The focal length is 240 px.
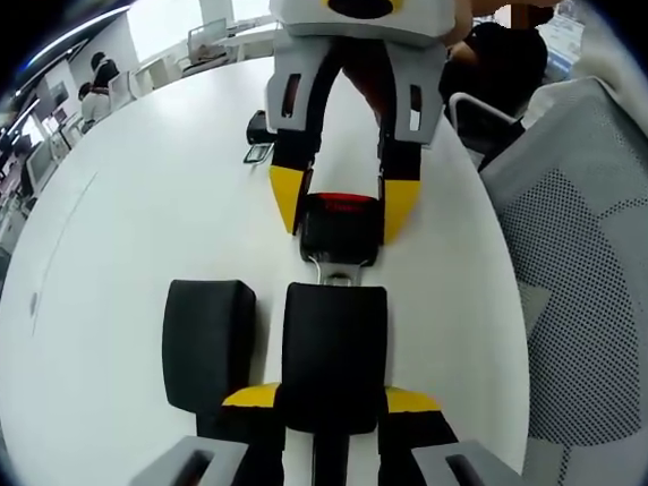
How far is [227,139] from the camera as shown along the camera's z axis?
238mm

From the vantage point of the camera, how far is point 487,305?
5.37 inches

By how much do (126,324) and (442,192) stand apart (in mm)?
283

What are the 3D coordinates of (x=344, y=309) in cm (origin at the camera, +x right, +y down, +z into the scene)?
(0.9, 3.0, 10.3)

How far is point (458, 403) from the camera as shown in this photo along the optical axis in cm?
10.4

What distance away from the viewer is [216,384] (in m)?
0.092

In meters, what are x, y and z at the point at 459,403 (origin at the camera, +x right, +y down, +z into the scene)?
(0.082, 0.094, 0.104)

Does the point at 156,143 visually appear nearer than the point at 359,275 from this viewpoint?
No

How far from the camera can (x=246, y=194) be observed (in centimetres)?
19.0

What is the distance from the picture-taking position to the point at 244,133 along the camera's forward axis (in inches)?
9.60

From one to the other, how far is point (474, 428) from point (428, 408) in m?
0.075

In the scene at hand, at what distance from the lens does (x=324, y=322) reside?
10.1 cm

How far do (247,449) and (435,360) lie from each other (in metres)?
0.115

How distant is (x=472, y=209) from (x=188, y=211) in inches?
9.72

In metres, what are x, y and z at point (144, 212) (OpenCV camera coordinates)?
(-0.177, -0.036, 0.189)

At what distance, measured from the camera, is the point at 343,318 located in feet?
0.333

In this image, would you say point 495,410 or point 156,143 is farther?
point 156,143

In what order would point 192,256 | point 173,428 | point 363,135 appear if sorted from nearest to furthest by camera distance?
point 173,428
point 192,256
point 363,135

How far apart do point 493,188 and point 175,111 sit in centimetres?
48.0

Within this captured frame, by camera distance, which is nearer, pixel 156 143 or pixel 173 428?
pixel 173 428

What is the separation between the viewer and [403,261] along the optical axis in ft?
0.510

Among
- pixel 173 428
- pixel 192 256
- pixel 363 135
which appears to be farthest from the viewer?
pixel 363 135
